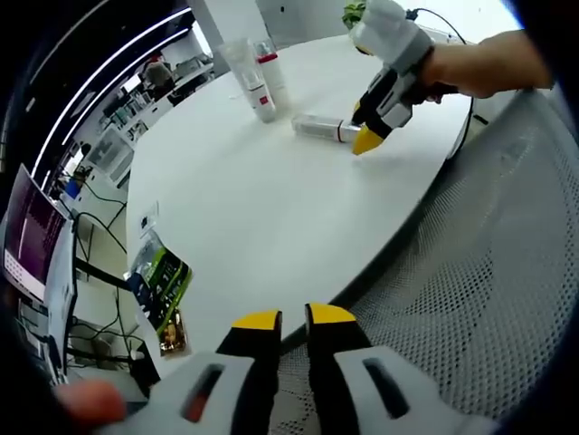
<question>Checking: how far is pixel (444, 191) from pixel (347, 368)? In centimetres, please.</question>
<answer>24.4</answer>
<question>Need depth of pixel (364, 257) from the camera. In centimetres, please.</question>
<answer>18.1</answer>
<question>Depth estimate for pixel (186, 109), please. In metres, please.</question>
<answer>0.647</answer>
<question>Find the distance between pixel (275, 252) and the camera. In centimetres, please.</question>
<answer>21.0</answer>
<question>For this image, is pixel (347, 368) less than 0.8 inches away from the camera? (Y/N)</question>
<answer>N</answer>
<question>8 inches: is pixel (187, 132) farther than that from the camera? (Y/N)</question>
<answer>Y</answer>
